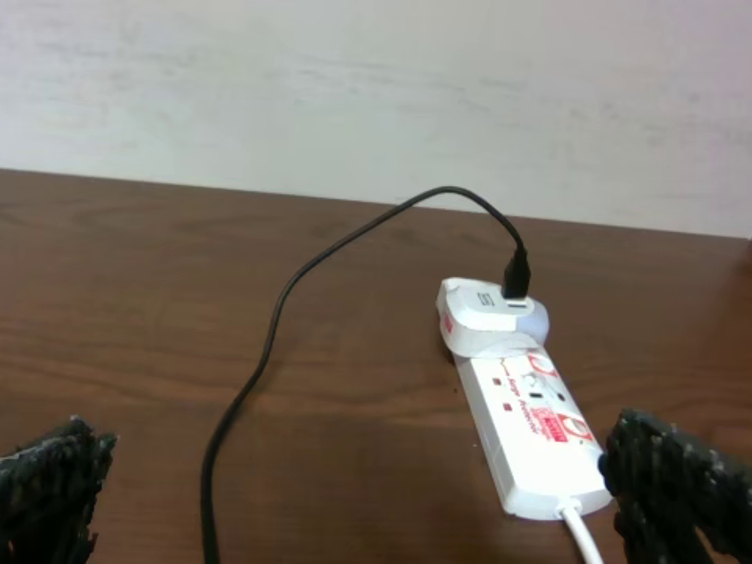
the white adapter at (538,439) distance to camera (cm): 29
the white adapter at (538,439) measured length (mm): 156
